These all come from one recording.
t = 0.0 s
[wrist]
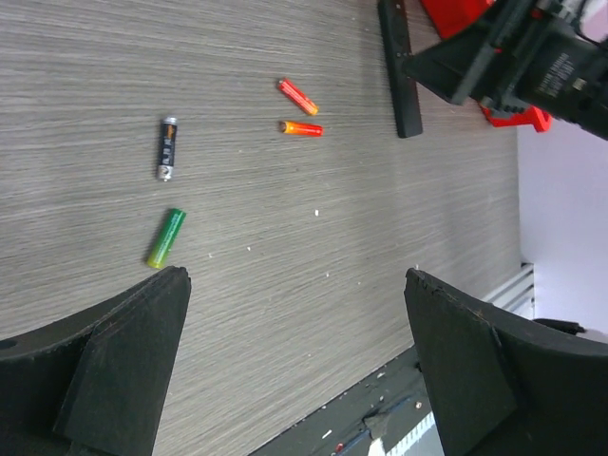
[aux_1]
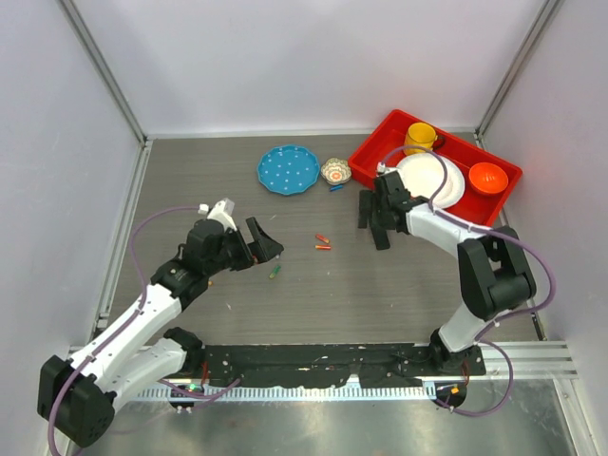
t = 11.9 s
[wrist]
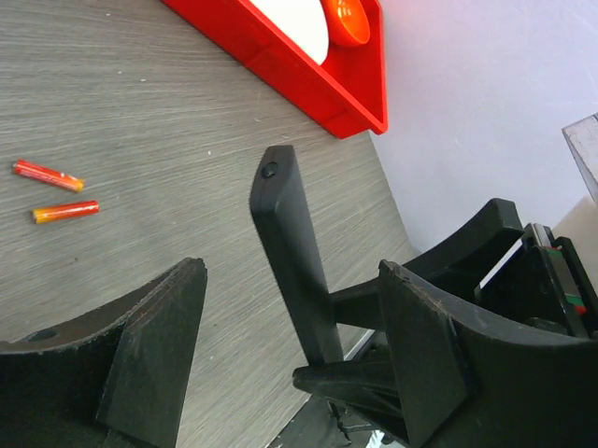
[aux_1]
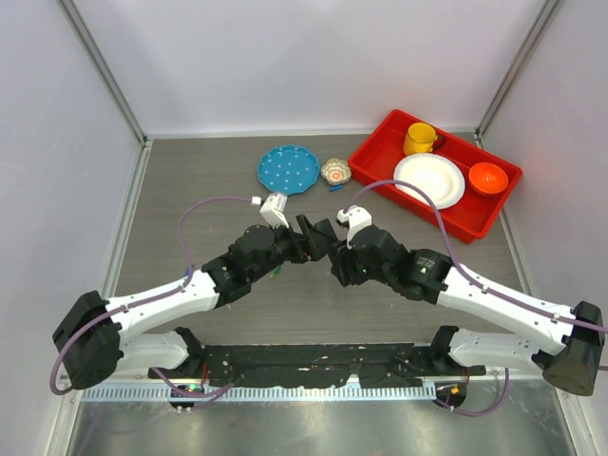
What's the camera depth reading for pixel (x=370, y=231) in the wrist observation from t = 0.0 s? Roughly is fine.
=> 41 cm
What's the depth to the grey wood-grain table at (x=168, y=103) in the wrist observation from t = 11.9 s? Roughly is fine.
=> 36 cm
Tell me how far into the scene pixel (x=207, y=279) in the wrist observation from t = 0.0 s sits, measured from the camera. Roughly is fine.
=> 28 cm
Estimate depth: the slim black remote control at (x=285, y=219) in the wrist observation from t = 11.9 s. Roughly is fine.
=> 12 cm
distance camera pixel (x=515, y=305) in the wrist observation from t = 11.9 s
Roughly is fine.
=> 15 cm
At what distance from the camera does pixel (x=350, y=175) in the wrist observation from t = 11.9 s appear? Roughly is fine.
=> 59 cm
